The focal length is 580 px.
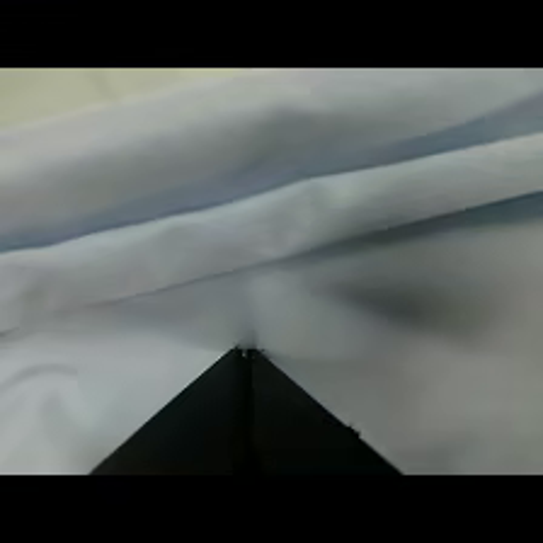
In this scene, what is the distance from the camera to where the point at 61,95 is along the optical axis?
7.61 inches

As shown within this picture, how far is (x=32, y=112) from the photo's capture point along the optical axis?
0.628ft

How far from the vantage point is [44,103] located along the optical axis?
192mm

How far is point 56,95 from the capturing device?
0.193m

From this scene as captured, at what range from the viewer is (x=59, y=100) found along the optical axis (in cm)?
19.3

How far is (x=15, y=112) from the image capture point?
0.190 metres
